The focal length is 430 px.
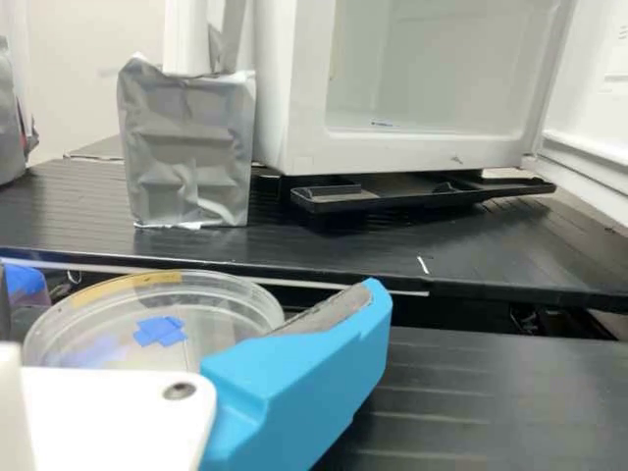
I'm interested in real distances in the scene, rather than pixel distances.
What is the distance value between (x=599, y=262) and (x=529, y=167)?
0.635 ft

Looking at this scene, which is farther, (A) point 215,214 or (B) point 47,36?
(B) point 47,36

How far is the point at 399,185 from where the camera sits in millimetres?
438

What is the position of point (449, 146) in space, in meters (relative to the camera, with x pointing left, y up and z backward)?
(-0.133, 0.090, -0.435)

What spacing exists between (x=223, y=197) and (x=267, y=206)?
0.074 meters

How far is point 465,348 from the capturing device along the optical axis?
0.201 meters

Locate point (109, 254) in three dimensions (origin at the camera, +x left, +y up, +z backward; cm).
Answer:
(13.8, -1.3, -28.5)

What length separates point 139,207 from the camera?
12.86 inches

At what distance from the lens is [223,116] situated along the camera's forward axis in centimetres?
31.4

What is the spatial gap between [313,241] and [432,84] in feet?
1.211

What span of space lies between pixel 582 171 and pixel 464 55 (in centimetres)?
24.8

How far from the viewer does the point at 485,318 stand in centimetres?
28.3

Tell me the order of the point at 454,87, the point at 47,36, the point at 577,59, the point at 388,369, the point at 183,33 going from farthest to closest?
the point at 47,36 → the point at 454,87 → the point at 577,59 → the point at 183,33 → the point at 388,369

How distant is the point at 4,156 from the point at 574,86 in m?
0.530

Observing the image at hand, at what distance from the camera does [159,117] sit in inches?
12.07

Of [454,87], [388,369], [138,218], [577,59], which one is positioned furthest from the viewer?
[454,87]

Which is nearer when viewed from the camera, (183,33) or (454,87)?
(183,33)

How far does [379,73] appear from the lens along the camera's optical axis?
66.3 centimetres

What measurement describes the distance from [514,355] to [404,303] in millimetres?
91

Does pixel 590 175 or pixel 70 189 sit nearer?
pixel 590 175

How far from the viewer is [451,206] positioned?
0.448 m

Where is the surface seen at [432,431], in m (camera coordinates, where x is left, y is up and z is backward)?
(-0.041, -0.070, -0.154)

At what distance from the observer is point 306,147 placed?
0.347 m
